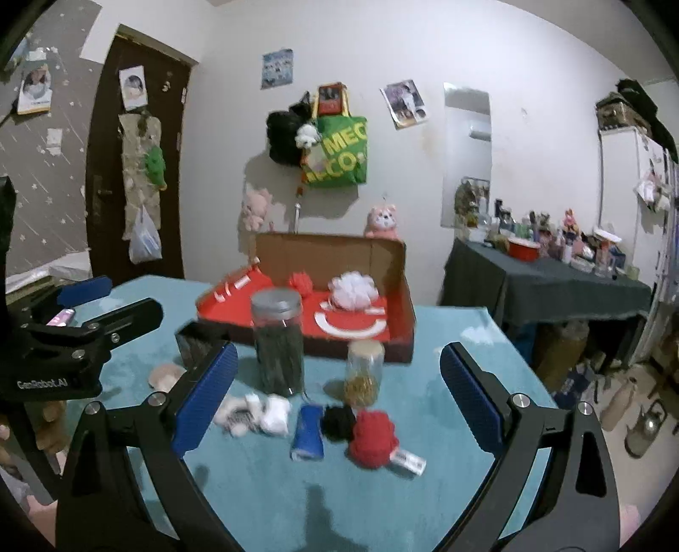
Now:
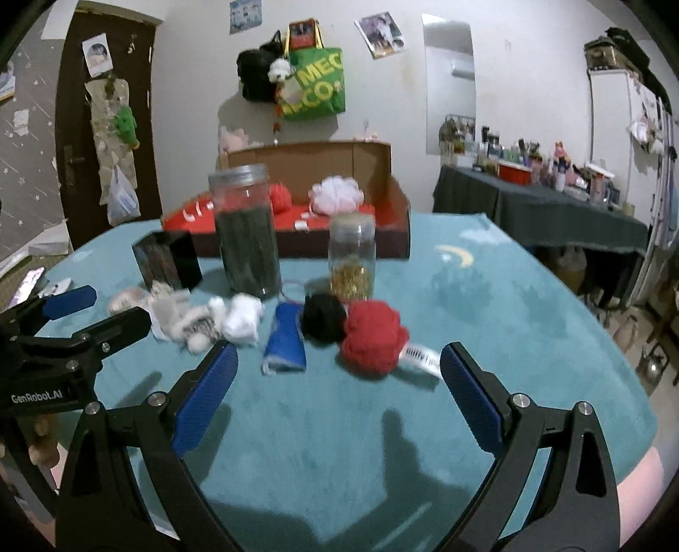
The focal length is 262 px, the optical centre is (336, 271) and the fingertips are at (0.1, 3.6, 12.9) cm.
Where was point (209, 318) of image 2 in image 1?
[248, 411]
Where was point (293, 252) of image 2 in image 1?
[315, 351]
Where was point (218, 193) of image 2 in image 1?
[260, 318]
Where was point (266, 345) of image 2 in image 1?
[294, 437]
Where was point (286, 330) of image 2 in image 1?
[309, 429]
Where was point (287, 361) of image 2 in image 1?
[310, 454]
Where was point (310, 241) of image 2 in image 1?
[329, 347]
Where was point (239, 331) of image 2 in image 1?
[274, 427]
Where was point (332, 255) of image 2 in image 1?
[348, 370]
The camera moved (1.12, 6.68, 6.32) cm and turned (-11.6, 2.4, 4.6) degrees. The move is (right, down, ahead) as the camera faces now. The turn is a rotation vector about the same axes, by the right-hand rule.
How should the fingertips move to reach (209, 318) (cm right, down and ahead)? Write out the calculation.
Same point in image 1: (248, 411)
Lens distortion: significant, but it mostly cancels in the depth
Without the rotation = (248, 411) rotated by (11.6, -2.4, -4.6) degrees = (252, 356)
Shift in x = 252 - 209 = 43 px
Pixels from centre = 252 - 336 = -84 px
Depth = (focal length × move right - pixels from centre × move ahead) / shift = (262 × 1.12 - (-84) × 6.32) / 43 = (293.44 - (-530.88)) / 43 = 824.32 / 43 = 19.2 cm
Right of the camera ≈ -10.3 cm
Down from the camera ≈ 3.8 cm
From the fingertips = (right, down, depth) - fingertips = (-10.3, 3.8, 19.2) - (0.1, 3.6, 12.9) = (-10.4, 0.2, 6.3) cm
Would closing now pinch that exact spot? no
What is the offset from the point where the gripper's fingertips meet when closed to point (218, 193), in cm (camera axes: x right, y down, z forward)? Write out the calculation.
Same point in image 1: (260, 318)
Lens distortion: too large to triangulate
Depth ≈ 19.3 cm
Right of the camera ≈ -9.7 cm
Down from the camera ≈ -6.3 cm
From the fingertips = (right, down, depth) - fingertips = (-9.7, -6.3, 19.3) - (0.1, 3.6, 12.9) = (-9.8, -9.9, 6.4) cm
Would closing now pinch that exact spot? no
